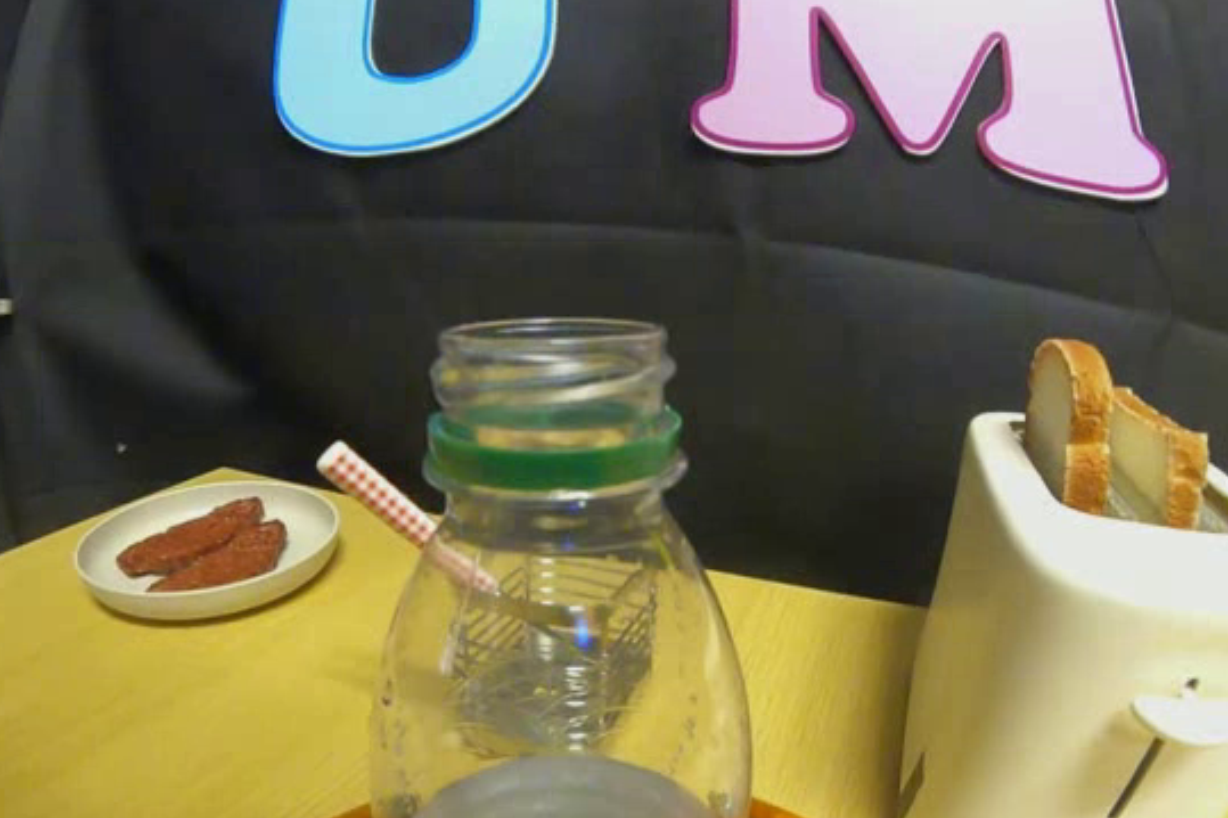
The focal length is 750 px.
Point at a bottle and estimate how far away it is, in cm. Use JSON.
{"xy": [557, 725], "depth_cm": 9.3}
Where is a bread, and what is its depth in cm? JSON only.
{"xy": [1071, 383], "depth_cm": 21.1}
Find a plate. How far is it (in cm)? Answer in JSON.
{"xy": [304, 509], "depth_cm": 57.3}
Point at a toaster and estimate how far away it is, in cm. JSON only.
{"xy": [1124, 641], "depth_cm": 15.2}
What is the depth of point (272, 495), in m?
0.59
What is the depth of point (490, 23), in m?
0.49
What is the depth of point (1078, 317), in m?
0.41
